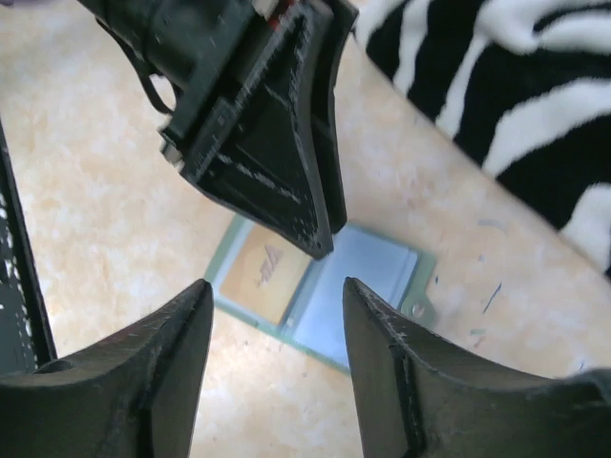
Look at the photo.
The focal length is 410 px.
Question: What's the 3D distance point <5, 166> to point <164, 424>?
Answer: Roughly 46.0 centimetres

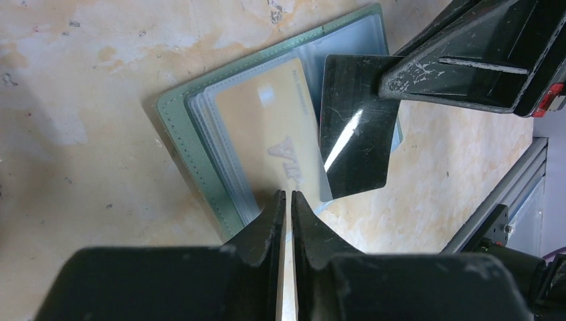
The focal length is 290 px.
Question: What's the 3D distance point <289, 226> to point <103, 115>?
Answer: Roughly 8.4 centimetres

